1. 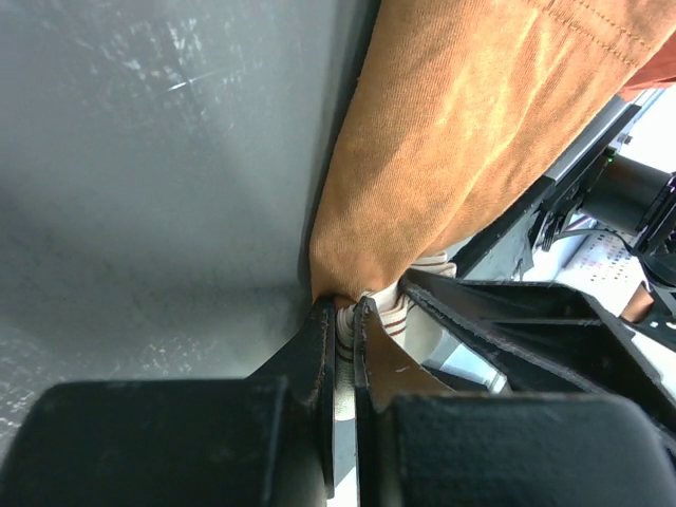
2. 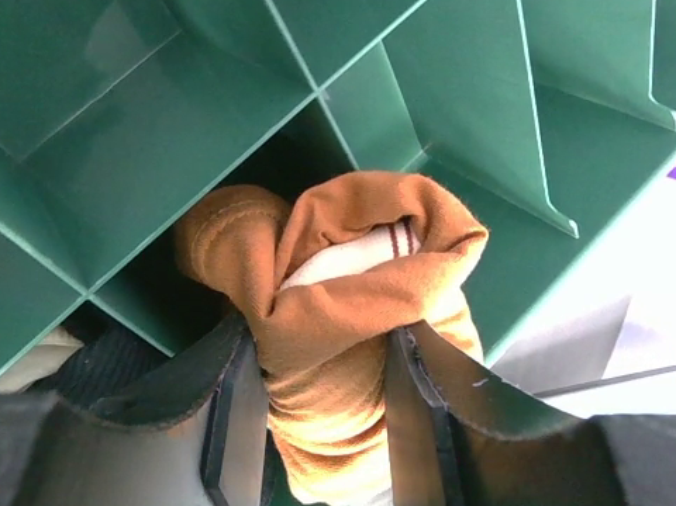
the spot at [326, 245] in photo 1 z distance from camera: 12.5cm
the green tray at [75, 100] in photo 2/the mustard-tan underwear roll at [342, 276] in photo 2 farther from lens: the green tray
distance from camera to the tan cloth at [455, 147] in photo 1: 11.2cm
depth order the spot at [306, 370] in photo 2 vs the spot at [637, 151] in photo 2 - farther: the spot at [637, 151] in photo 2
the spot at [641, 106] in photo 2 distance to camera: 20.4cm
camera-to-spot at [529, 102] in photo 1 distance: 11.3cm
